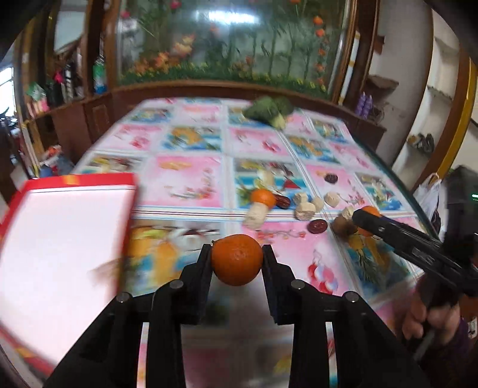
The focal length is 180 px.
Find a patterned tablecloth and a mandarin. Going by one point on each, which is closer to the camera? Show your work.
Patterned tablecloth: pixel (185, 182), depth ≈ 27.3 cm
Mandarin: pixel (237, 263), depth ≈ 10.3 cm
Compare the depths: 10.3 < 27.3
Answer: mandarin
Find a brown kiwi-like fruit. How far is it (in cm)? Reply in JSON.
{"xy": [344, 226], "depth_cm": 23.2}
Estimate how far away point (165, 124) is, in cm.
41.8
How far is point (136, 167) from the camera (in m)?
0.28
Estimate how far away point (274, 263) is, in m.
0.09
